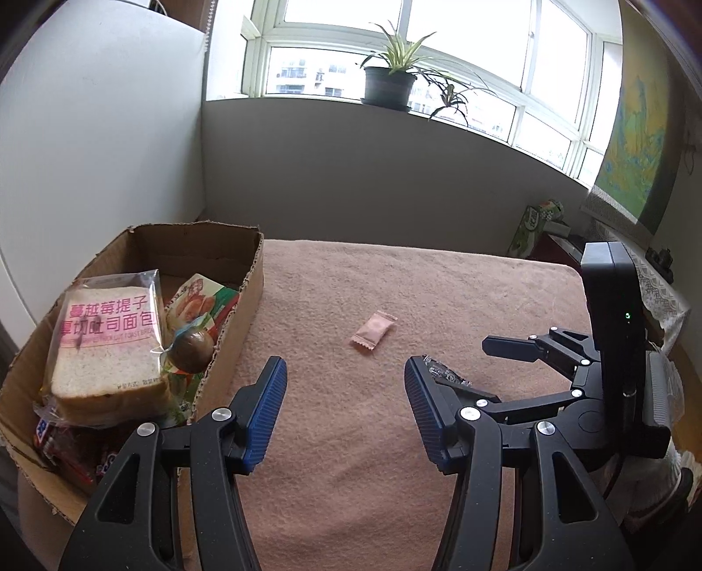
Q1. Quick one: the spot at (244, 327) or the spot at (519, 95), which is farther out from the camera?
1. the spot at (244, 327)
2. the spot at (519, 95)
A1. 2

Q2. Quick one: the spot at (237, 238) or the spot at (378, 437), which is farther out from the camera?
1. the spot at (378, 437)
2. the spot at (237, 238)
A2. 2

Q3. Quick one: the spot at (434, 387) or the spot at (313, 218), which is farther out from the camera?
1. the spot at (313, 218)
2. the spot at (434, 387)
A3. 1

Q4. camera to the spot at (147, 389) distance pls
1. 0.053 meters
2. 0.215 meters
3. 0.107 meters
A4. 3

